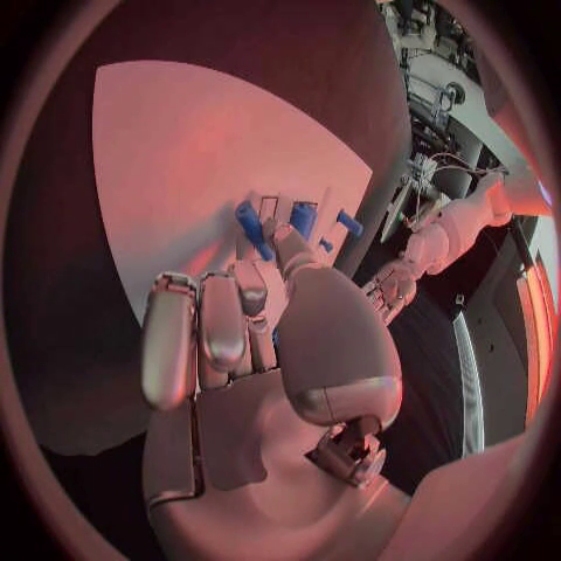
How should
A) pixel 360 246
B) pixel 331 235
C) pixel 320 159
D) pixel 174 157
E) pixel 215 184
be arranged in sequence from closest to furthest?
pixel 174 157 → pixel 215 184 → pixel 320 159 → pixel 331 235 → pixel 360 246

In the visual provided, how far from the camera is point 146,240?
8.6cm

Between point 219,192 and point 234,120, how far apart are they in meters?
0.043

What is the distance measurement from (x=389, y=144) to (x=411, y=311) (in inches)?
67.67

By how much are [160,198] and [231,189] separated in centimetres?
5.4

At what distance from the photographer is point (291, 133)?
11.8cm

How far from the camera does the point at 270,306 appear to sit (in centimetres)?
25.4

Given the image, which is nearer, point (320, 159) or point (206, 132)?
point (206, 132)

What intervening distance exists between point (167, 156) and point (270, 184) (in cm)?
8.8

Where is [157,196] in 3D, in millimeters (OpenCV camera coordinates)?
(-76, -42, 78)

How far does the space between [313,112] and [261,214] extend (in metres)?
0.098

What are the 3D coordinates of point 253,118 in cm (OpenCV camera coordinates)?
(-1.7, -9.4, 9.1)

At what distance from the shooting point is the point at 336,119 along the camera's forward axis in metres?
0.138

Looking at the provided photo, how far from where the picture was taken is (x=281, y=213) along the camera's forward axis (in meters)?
0.145

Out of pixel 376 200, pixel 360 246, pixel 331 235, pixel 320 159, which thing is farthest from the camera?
pixel 360 246

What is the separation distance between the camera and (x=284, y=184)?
14.5 centimetres

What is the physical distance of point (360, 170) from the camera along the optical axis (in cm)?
22.8

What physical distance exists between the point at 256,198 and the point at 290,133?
5.7cm

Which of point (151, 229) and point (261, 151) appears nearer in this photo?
point (151, 229)

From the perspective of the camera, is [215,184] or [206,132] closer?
[206,132]

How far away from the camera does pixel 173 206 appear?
0.089 m

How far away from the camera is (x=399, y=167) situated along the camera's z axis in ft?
1.307

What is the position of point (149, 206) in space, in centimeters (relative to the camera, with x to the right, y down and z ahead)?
(-8.2, -3.7, 7.7)
